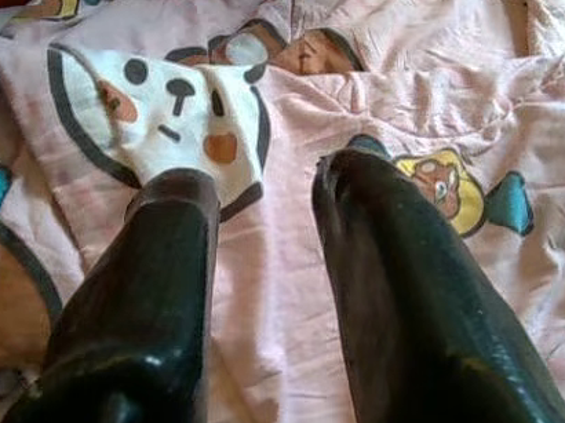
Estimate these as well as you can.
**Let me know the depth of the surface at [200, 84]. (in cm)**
The distance from the camera to the surface at [200, 84] is 38.7 cm.

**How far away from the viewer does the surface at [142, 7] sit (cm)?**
The estimated depth of the surface at [142, 7] from the camera is 50.1 cm.

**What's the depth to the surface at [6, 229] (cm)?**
From the lens, the surface at [6, 229] is about 31.3 cm away.

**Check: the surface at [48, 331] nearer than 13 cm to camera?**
No.

